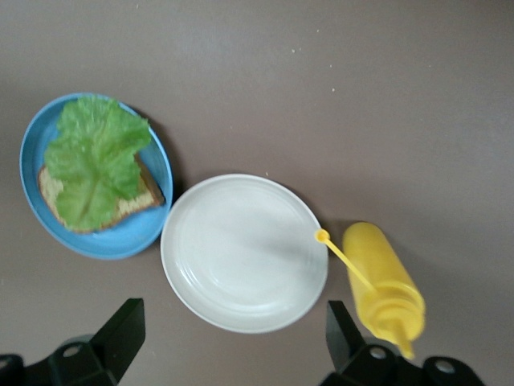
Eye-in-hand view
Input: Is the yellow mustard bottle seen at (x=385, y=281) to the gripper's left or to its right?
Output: Going by the photo, right.
